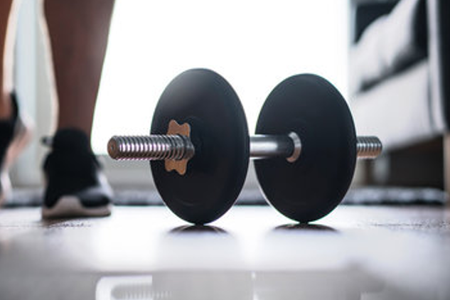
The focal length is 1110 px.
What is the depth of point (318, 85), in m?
1.229
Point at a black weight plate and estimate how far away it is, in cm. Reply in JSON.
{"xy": [208, 142], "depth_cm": 118.8}
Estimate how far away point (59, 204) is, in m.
1.402
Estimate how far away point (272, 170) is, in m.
1.299
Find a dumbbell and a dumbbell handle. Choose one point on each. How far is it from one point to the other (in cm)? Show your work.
Dumbbell: pixel (225, 147), depth: about 115.2 cm
Dumbbell handle: pixel (187, 147), depth: about 120.3 cm
Gap in the image plane: about 3.7 cm
Depth gap = 120.3 - 115.2 = 5.1 cm
Straight-line distance = sqrt(gap in the image plane^2 + depth gap^2) = sqrt(3.7^2 + 5.1^2) = 6.3 cm
